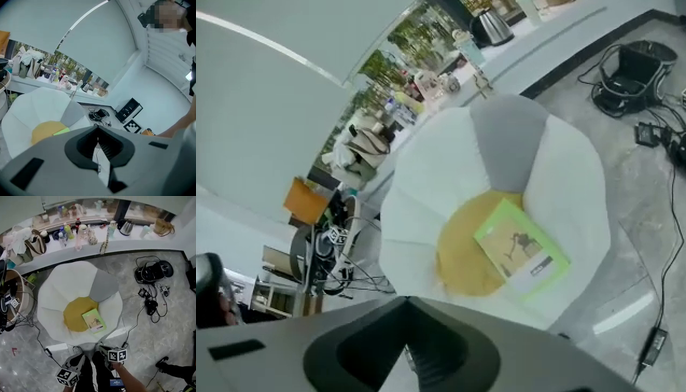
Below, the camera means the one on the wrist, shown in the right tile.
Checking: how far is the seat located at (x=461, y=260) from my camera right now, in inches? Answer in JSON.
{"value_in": 22.5}

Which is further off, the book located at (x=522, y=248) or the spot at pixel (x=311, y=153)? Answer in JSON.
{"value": "spot at pixel (x=311, y=153)"}

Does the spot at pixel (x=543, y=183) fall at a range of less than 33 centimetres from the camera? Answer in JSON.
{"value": false}

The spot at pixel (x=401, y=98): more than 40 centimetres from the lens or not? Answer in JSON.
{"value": true}

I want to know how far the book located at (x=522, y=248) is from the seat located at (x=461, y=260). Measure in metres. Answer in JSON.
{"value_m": 0.231}

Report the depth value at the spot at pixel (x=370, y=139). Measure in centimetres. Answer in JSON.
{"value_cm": 95.4}

